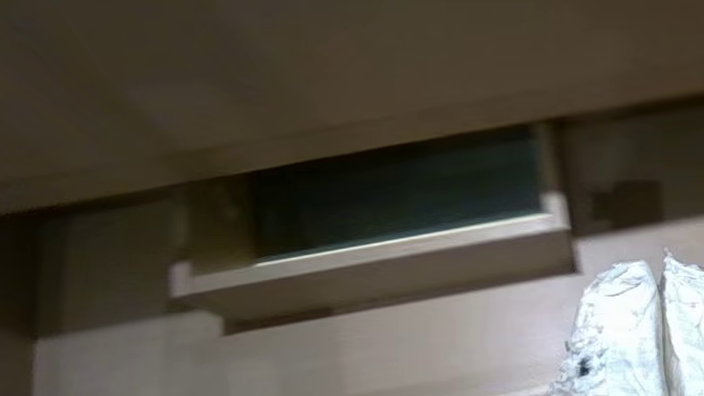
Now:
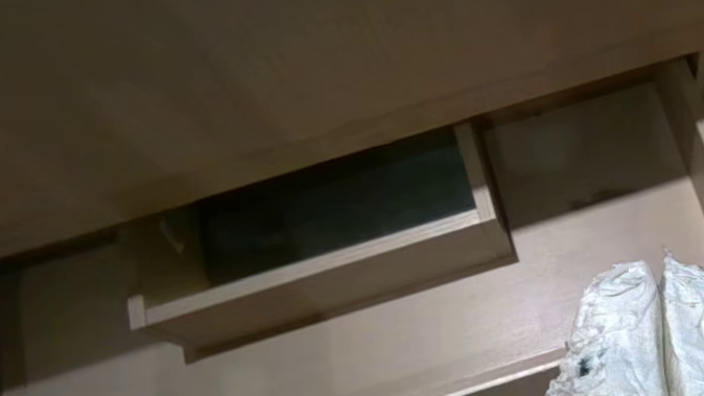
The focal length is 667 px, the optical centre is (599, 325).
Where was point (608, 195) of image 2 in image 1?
[682, 215]
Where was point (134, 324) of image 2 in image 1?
[175, 291]
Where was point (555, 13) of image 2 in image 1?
[666, 18]
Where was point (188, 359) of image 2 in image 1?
[225, 332]
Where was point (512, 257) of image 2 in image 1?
[573, 268]
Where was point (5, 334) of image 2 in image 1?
[46, 281]
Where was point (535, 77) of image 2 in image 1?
[629, 84]
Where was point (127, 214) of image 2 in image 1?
[184, 176]
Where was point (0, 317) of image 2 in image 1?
[43, 262]
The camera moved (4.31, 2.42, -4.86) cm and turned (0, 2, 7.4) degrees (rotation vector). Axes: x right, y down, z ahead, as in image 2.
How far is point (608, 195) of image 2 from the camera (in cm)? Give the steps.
In image 1: (682, 215)
Lens distortion: small
With the camera's turn undone = (682, 215) rotated by (0, -2, -7.4) degrees = (644, 207)
Shift in x = 644 - 608 = 36 px
Pixels from centre = 644 - 599 = 45 px
Depth = (focal length · move right - pixels from centre · move ahead) / shift = (667 · 4.31 - 45 · (-4.86)) / 36 = (2874.77 - (-218.7)) / 36 = 3093.47 / 36 = 85.9 cm
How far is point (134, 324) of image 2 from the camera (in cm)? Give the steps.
In image 1: (175, 291)
Lens distortion: small
With the camera's turn undone = (175, 291) rotated by (0, -2, -7.4) degrees = (141, 348)
Shift in y = 348 - 324 = 24 px
Pixels from centre = 348 - 325 = 23 px
Depth = (focal length · move down - pixels from centre · move ahead) / shift = (667 · 2.42 - 23 · (-4.86)) / 24 = (1614.14 - (-111.78)) / 24 = 1725.92 / 24 = 71.9 cm
